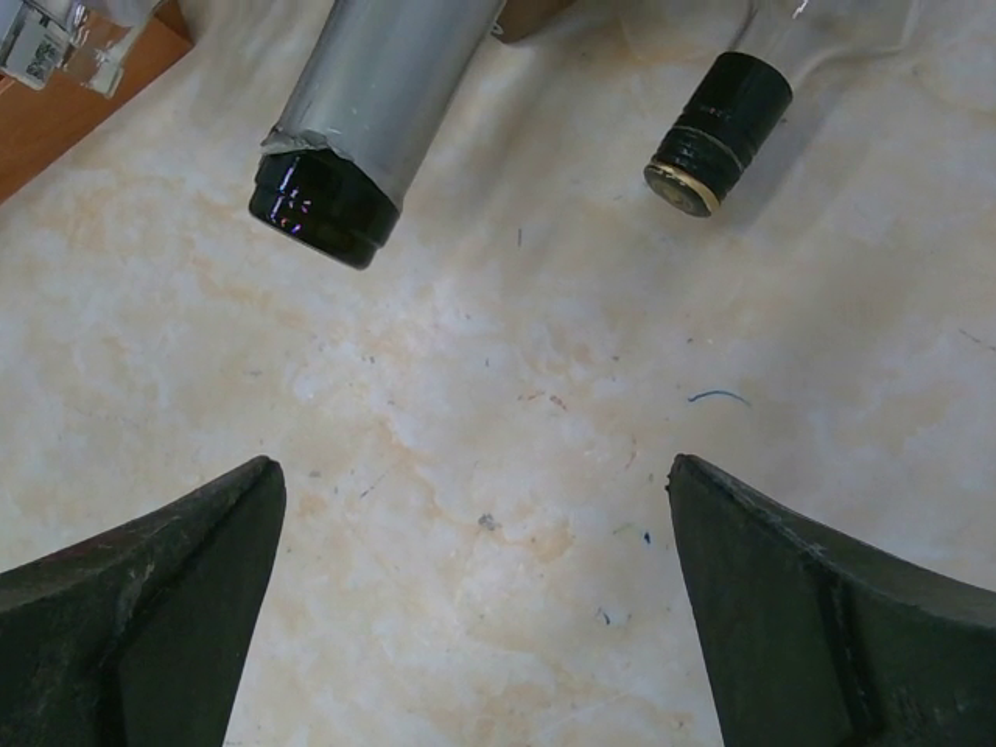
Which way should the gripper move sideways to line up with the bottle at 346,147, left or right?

left

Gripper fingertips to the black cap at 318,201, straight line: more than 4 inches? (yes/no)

no

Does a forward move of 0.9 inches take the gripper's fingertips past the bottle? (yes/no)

no

